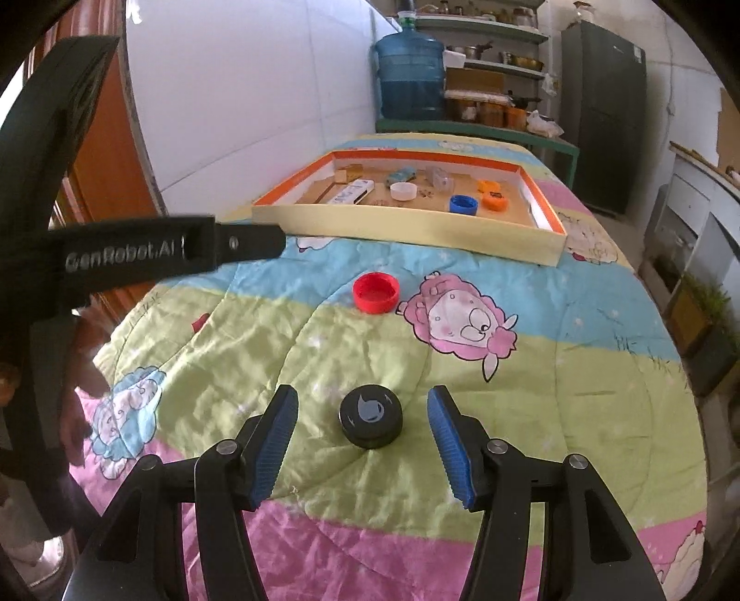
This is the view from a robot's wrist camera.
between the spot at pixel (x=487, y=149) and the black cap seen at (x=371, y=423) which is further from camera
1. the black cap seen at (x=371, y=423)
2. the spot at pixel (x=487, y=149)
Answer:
2.
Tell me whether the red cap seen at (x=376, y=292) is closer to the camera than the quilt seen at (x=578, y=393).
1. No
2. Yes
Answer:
1.
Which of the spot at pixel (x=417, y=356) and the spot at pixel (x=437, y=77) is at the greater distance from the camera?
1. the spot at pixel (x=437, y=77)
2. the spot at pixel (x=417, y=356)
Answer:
1.
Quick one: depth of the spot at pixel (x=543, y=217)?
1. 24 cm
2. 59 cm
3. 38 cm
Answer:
1.
